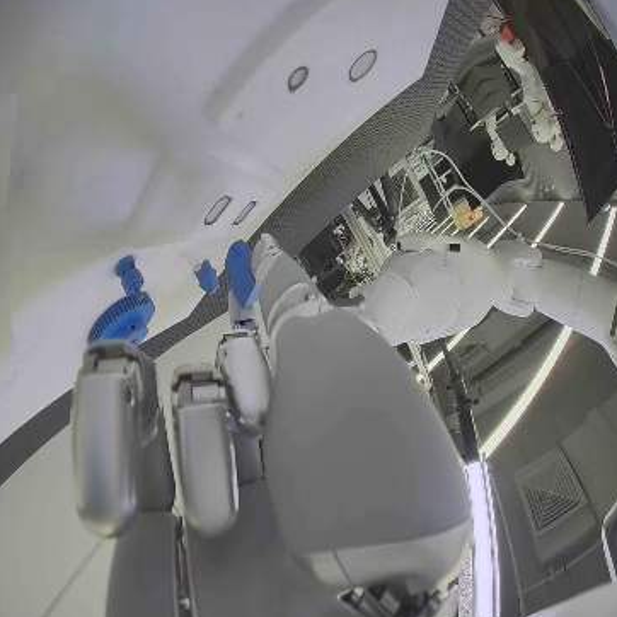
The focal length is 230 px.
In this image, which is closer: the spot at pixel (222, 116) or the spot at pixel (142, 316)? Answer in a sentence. The spot at pixel (222, 116) is the nearer one.
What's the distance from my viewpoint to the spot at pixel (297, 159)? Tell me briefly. Around 19 centimeters.
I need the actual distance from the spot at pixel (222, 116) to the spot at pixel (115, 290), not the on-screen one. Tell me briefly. About 12 centimeters apart.
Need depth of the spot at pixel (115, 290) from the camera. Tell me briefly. Depth: 13 centimeters.
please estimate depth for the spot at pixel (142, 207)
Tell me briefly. Approximately 10 centimeters.
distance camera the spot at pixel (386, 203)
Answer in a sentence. The spot at pixel (386, 203) sits about 72 centimeters away.
